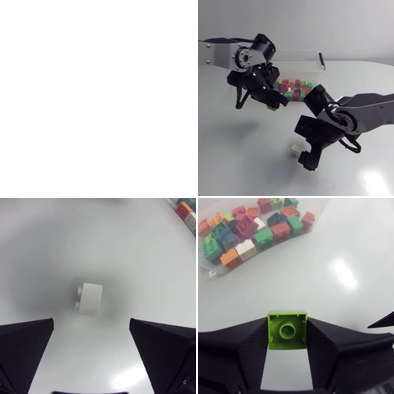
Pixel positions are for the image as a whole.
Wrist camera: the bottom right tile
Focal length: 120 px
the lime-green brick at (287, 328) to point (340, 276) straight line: 179 mm
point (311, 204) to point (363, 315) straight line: 227 mm
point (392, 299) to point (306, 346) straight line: 278 mm
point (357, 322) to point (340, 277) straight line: 99 mm
